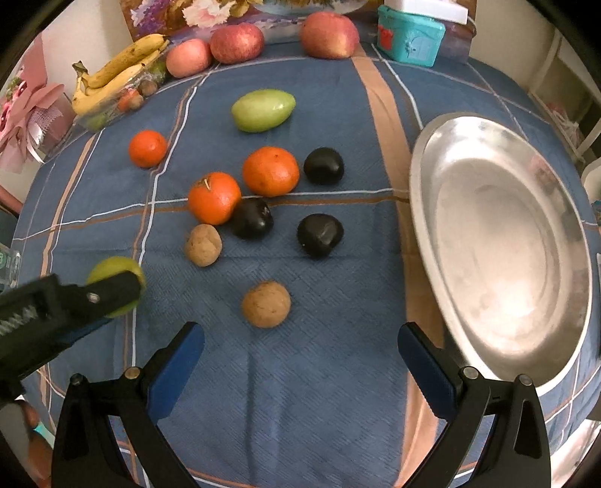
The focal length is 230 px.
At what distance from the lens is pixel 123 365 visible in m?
0.127

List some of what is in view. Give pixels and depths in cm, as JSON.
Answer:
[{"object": "brown round fruit", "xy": [266, 303], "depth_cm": 11.4}]

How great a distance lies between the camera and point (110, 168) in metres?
0.193

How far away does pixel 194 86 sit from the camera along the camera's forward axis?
216 millimetres

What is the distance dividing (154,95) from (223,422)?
1.337 feet

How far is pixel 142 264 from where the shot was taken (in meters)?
0.151

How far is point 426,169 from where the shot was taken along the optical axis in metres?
0.129

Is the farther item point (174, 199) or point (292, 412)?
point (174, 199)

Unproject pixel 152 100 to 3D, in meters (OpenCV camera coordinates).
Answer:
(-0.216, -0.231, 0.227)

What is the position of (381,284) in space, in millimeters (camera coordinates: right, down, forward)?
(49, 16, 132)

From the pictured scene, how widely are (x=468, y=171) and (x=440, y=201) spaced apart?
0.174ft

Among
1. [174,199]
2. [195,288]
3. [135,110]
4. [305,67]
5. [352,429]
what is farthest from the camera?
[135,110]

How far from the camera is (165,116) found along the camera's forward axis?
204mm

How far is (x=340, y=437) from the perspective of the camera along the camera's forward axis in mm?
106

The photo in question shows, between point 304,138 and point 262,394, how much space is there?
0.607ft

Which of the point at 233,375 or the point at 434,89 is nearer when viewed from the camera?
the point at 233,375

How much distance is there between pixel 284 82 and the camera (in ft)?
0.632

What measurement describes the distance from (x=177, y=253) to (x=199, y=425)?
122mm
